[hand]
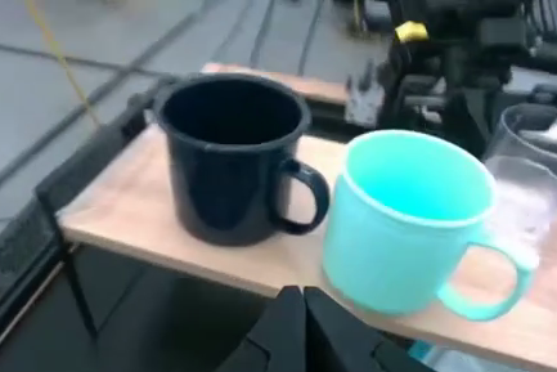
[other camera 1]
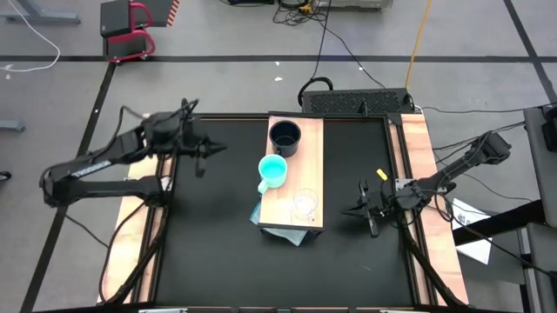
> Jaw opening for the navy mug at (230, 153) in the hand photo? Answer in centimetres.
8.4 centimeters
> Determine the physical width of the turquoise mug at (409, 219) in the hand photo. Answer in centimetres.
9.8 centimeters
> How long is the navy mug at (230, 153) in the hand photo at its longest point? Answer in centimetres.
12.2 centimeters
